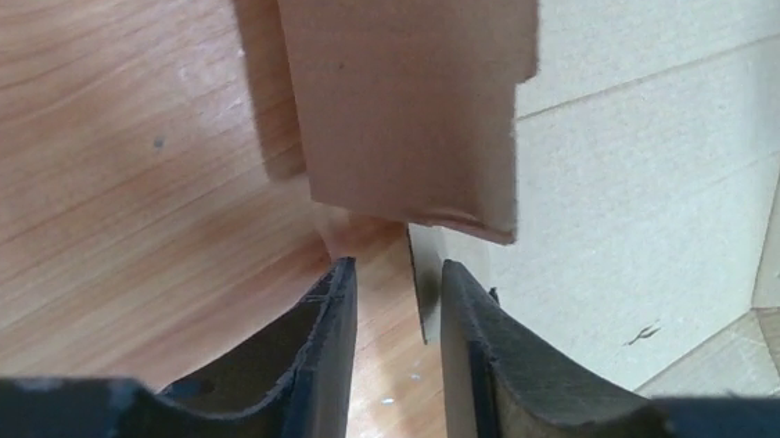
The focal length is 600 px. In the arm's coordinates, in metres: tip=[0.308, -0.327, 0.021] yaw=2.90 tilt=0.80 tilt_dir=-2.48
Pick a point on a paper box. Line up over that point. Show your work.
Paper box: pixel (574, 50)
Spot straight below the gripper: (371, 254)
Error right in the image ≈ 0.068 m
Error up in the image ≈ 0.052 m
Image right, in the arm's axes = (cos(yaw), sin(yaw)) = (cos(2.90), sin(2.90)) = (-0.971, 0.239)
Image up, in the arm's axes = (-sin(yaw), cos(yaw)) = (-0.239, -0.971)
Move = error right × image right + error up × image up = 0.068 × (-0.971, 0.239) + 0.052 × (-0.239, -0.971) = (-0.078, -0.034) m
Target = tip + move = (0.308, -0.327) + (-0.078, -0.034) = (0.230, -0.361) m
Length of the move = √((-0.078)² + (-0.034)²) = 0.085 m
Lined up before moving (within 0.02 m)? 0.085 ≥ 0.02, so no
